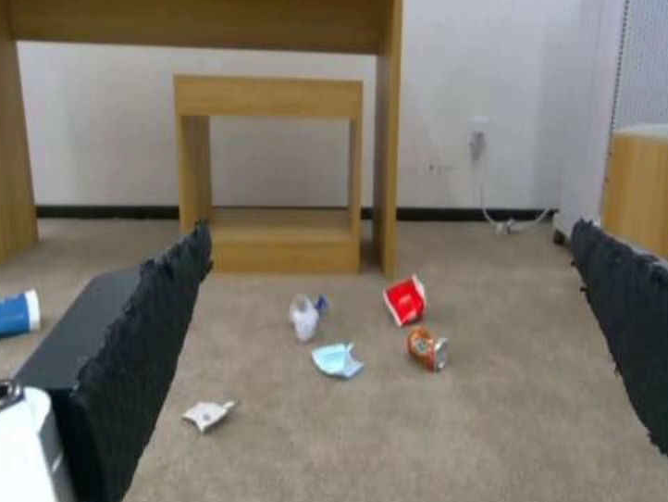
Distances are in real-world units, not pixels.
The distance from the spot at pixel column 327, row 394 to the spot at pixel column 488, row 127 is 1462 millimetres.
The camera is separated from the spot at pixel column 325, row 362 by 990 millimetres.
The additional distance from the camera to the spot at pixel column 397, row 105, beyond the spot at pixel column 206, row 353, is 282 millimetres.
Measured point to point, the spot at pixel column 346, row 275 and the spot at pixel column 206, row 353 are 547 millimetres apart.
